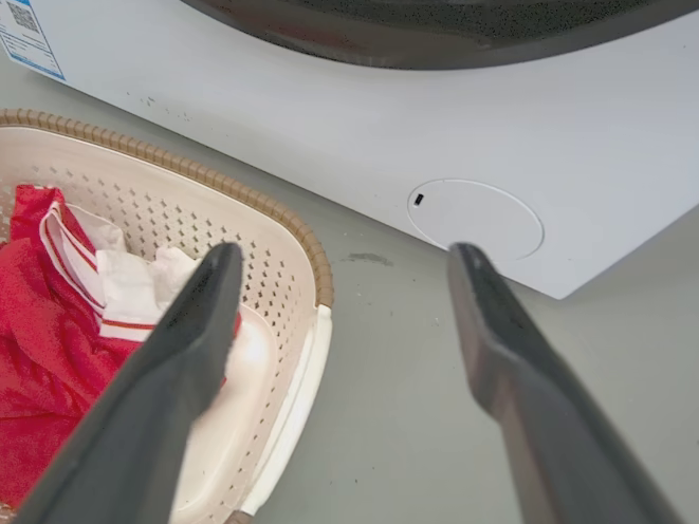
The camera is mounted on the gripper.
**Question:** How far do you reckon the point at column 578, row 221 is from the point at column 341, row 365 in cm?
**Answer:** 22.5 centimeters

**Question:** Does the point at column 342, row 519 fall at a range of less than 70 centimeters from the camera? Reply YES or NO.
**Answer:** YES

**Question:** Is the point at column 86, row 303 more distant from the camera than 27 centimeters? Reply YES or NO.
**Answer:** YES

**Question:** distance from the point at column 342, row 519 to the point at column 112, row 501 in cm?
**Answer:** 37.1 centimeters

**Question:** Distance of the point at column 86, row 303 relative to the point at column 345, row 484 in cm?
**Answer:** 23.8 centimeters

**Question:** How far back from the lens is the point at column 341, row 365 in cm?
**Answer:** 45.8 centimeters

**Question:** From the camera's point of view, is the point at column 112, row 501 or the point at column 423, row 358 farther away?
**Answer:** The point at column 423, row 358

